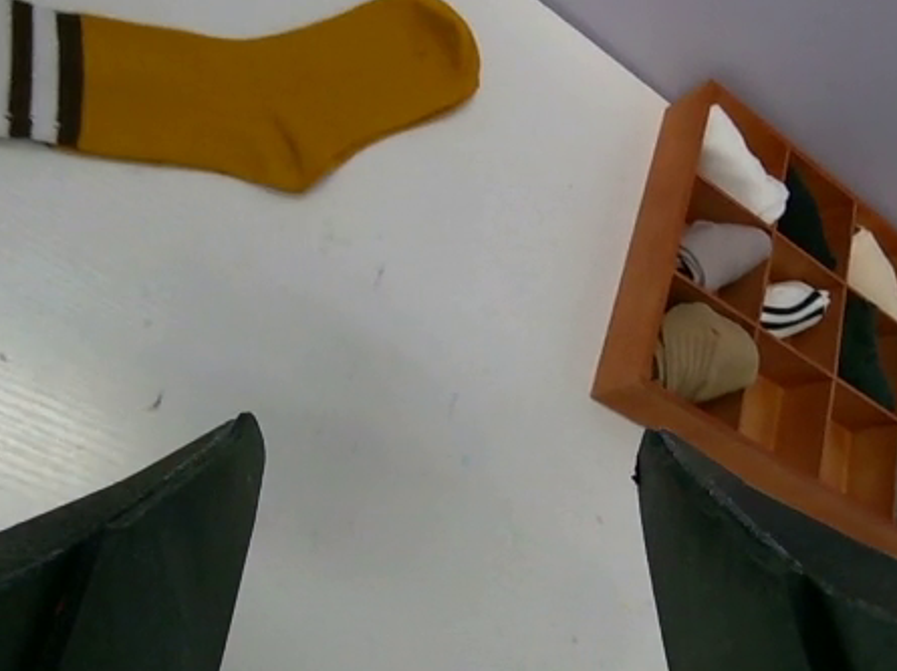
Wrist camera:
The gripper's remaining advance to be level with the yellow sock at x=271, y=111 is 305 millimeters.
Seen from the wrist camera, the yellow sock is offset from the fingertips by 117 millimeters to the left.
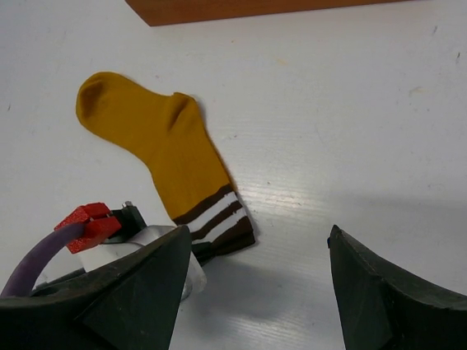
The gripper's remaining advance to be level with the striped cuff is 112 millimeters.
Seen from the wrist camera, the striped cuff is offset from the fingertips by 49 millimeters to the left.
